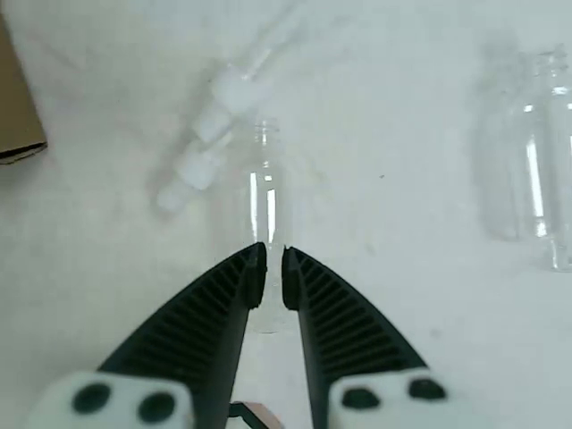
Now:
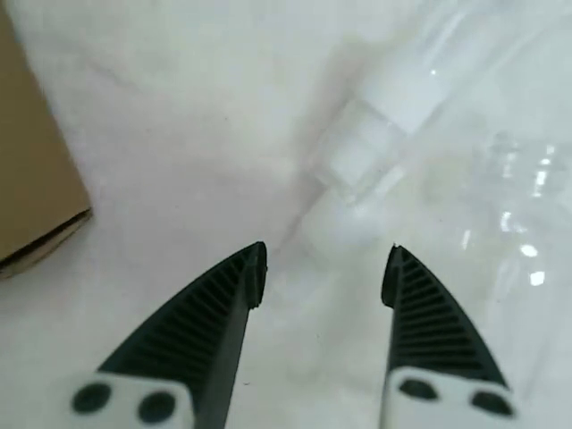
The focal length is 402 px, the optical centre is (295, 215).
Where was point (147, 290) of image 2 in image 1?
[117, 214]
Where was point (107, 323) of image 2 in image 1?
[86, 233]
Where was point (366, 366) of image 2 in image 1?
hidden
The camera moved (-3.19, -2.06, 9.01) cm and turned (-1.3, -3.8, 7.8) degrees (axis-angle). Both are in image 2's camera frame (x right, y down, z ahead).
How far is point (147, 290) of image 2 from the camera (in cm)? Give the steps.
Match in image 1: (117, 214)
Lens distortion: small
Without the rotation = (117, 214) rotated by (1.3, 3.8, -7.8) degrees = (149, 227)
Parallax in y = 227 - 290 = -63 px
Pixels from centre = 227 - 215 = 12 px
Depth = (focal length × move down - pixels from centre × move ahead) / parallax = (402 × (-2.06) - 12 × 9.01) / (-63) = (-828.12 - 108.12) / (-63) = -936.24 / (-63) = 14.9 cm
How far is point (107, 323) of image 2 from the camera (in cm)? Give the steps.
Match in image 1: (86, 233)
Lens distortion: small
Without the rotation = (86, 233) rotated by (1.3, 3.8, -7.8) degrees = (123, 249)
Parallax in y = 249 - 323 = -74 px
Pixels from centre = 249 - 215 = 34 px
Depth = (focal length × move down - pixels from centre × move ahead) / parallax = (402 × (-2.06) - 34 × 9.01) / (-74) = (-828.12 - 306.34) / (-74) = -1134.46 / (-74) = 15.3 cm
